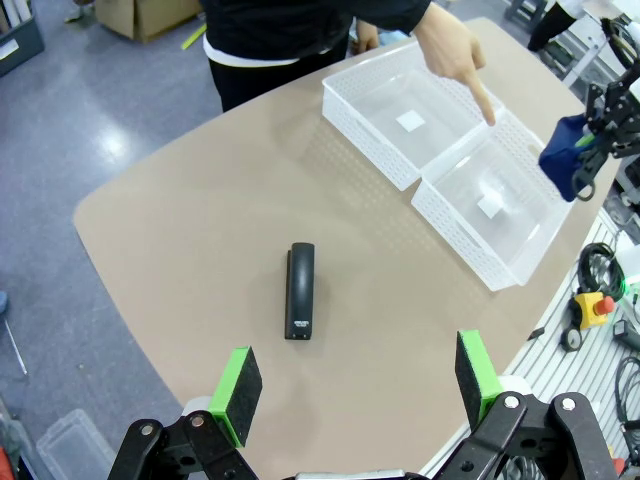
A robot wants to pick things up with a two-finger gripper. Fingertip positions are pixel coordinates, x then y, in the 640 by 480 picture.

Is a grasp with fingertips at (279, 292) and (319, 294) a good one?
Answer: Yes

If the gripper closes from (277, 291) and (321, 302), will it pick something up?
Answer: Yes

